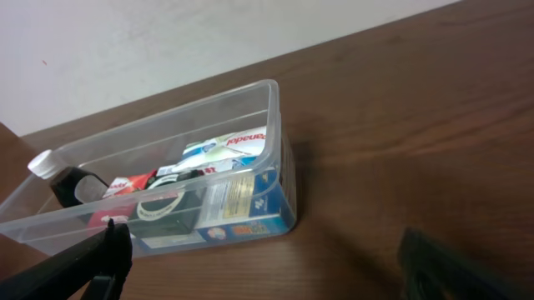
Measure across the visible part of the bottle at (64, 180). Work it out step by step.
Real size ≈ 4.0 cm
Opposite edges: (56, 197), (72, 167)
Size in the image = sqrt((72 - 56)^2 + (197 - 167)^2) = 34 px
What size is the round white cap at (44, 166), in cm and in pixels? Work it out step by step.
Real size ≈ 2.9 cm
Opposite edges: (37, 174), (56, 155)
Size in the image = sqrt((56 - 37)^2 + (174 - 155)^2) = 27 px
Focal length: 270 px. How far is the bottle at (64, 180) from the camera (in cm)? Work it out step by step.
Depth = focal length * real size / size in the image = 270 * 4.0 / 34 = 31.8 cm
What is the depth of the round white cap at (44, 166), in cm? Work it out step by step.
Depth = focal length * real size / size in the image = 270 * 2.9 / 27 = 29.0 cm
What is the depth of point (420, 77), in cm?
34.6
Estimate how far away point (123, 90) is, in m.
0.722
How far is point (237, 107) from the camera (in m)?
0.305
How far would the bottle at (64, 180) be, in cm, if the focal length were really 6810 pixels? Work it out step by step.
Depth = focal length * real size / size in the image = 6810 * 4.0 / 34 = 801.2 cm
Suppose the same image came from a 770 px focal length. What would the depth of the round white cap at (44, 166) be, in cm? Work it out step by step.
Depth = focal length * real size / size in the image = 770 * 2.9 / 27 = 82.7 cm
